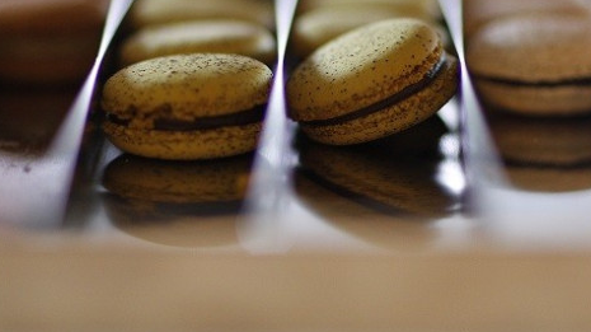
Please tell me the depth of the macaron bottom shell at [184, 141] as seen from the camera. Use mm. The depth is 422 mm.
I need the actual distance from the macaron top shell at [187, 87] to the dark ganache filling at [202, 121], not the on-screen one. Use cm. About 1 cm.
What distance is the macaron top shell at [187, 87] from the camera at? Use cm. It's about 42 cm away.
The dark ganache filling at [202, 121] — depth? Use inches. Depth: 17 in.
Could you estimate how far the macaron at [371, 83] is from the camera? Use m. Somewhere near 0.43 m.
